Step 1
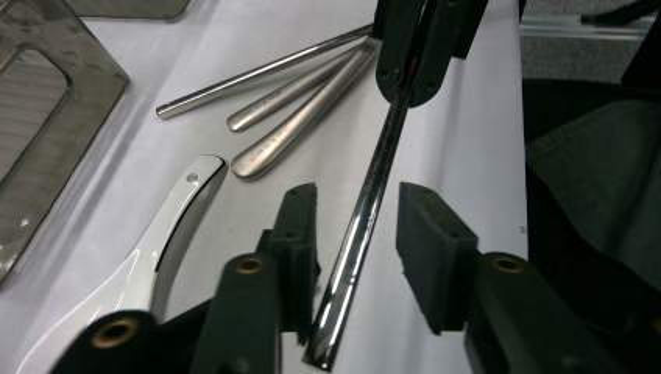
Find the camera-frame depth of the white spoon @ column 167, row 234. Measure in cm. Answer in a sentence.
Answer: I'd estimate 16.6cm.
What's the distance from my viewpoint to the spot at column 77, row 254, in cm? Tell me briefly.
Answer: Estimated at 17.8cm.
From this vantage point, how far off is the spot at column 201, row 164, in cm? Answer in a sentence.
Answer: It's 18.8cm away.
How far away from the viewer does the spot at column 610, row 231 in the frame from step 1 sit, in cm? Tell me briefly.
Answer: Around 20.7cm.
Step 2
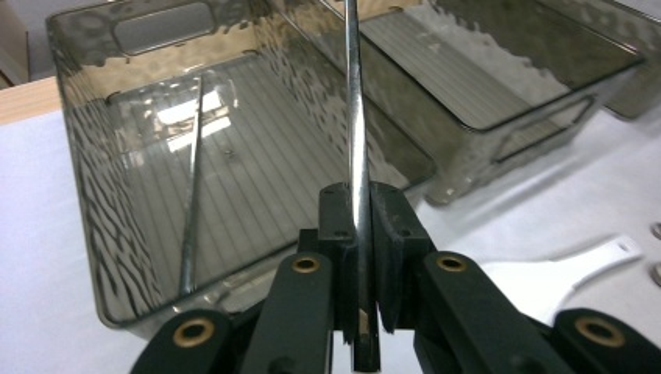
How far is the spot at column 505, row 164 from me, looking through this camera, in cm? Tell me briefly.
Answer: Estimated at 23.1cm.
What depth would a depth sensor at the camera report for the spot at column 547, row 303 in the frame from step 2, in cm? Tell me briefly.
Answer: 19.2cm, roughly.
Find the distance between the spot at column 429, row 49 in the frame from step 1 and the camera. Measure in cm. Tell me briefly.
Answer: Around 10.5cm.
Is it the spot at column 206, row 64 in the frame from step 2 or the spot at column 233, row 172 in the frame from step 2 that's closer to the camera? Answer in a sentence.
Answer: It's the spot at column 233, row 172 in the frame from step 2.
